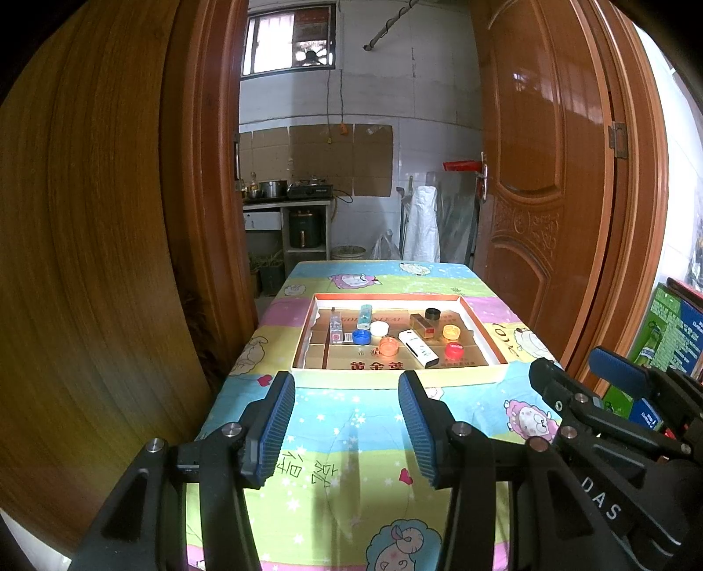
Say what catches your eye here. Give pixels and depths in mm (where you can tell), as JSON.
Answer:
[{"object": "gold box", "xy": [422, 326], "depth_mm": 430}, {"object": "clear lighter", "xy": [335, 330]}, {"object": "shallow cardboard tray", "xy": [395, 378]}, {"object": "teal lighter", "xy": [364, 316], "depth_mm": 477}, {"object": "white sack", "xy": [421, 224], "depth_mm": 1599}]

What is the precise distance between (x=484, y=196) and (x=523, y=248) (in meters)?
0.448

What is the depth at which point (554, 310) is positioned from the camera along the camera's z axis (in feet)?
2.140

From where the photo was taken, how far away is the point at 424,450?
7.9 centimetres

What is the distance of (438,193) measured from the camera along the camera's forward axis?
204.4 cm

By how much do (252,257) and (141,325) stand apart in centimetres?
203.4

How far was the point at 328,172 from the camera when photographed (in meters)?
2.106

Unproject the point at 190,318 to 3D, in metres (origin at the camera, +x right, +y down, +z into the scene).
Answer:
(-0.216, 0.015, 0.325)

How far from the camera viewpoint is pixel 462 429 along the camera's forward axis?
0.076 metres

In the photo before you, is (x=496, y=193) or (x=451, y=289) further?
(x=496, y=193)

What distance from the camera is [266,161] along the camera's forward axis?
2.042 m

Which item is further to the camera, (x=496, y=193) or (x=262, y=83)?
(x=262, y=83)

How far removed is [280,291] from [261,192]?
58.61 inches

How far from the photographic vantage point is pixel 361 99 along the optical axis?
1.811 meters

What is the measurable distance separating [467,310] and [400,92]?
2.293 meters

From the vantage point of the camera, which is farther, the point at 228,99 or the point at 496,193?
the point at 496,193

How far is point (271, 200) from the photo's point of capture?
177.3 centimetres

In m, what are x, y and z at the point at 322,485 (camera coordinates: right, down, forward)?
(-0.025, 0.171, 0.217)
